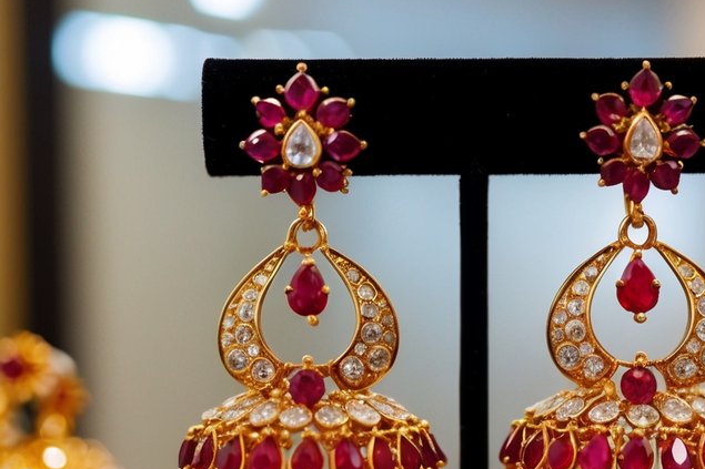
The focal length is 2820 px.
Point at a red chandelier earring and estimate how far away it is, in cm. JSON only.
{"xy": [306, 426], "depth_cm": 32.0}
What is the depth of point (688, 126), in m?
0.32
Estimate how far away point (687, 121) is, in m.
0.32
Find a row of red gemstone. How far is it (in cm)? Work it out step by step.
Position in the image: (313, 457)
Endpoints: (179, 459), (443, 457)
Size in pixels = √((443 − 179)² + (459 − 457)²) = 264 px
Physical size ≈ 3.0 cm
Distance from the camera = focal length × physical size / size in pixels = 2820 × 3.0 / 264 = 32.0 cm
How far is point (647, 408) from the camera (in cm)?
32.2
